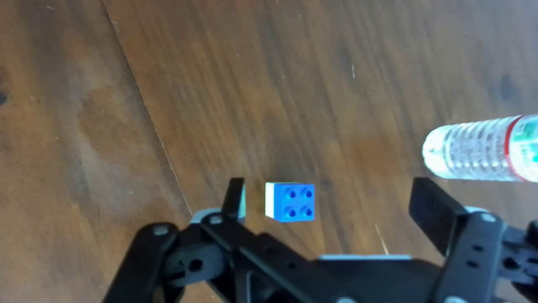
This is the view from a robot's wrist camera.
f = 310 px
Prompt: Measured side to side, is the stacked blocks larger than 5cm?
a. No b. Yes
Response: a

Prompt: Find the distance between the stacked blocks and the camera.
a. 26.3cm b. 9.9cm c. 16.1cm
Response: a

